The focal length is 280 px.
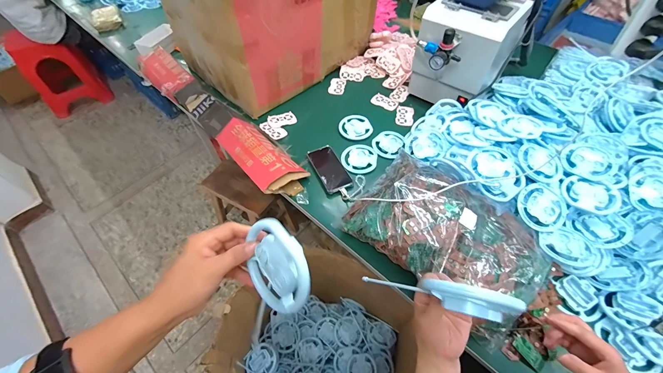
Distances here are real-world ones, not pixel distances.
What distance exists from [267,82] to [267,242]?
0.675 m

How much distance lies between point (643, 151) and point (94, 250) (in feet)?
7.274

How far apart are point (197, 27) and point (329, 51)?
1.381 ft

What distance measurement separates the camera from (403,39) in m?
1.217

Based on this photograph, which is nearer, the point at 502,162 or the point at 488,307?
the point at 488,307

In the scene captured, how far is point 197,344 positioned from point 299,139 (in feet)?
3.280

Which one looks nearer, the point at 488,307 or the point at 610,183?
the point at 488,307

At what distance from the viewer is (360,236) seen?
64.3 centimetres

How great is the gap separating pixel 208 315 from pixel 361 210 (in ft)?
3.277

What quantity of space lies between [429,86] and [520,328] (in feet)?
2.413

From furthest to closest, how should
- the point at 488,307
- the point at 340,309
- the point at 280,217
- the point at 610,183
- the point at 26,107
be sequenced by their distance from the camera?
the point at 26,107
the point at 280,217
the point at 340,309
the point at 610,183
the point at 488,307

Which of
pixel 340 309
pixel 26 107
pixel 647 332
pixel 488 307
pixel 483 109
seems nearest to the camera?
pixel 488 307

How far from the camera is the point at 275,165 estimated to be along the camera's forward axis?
726 millimetres

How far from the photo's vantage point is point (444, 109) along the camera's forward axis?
841mm

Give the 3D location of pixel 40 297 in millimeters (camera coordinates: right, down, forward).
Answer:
(-1418, 538, 1375)

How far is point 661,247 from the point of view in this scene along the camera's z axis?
56.3 cm

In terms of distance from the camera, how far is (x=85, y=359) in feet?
0.885

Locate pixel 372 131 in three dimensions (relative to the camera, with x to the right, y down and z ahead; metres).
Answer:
(0.130, -0.173, 0.885)

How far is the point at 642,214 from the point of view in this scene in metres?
0.614

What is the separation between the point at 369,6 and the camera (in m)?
0.971

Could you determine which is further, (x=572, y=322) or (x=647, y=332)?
(x=647, y=332)

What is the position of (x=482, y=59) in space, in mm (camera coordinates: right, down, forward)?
(410, -344, 764)

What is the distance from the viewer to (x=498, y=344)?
0.531 meters
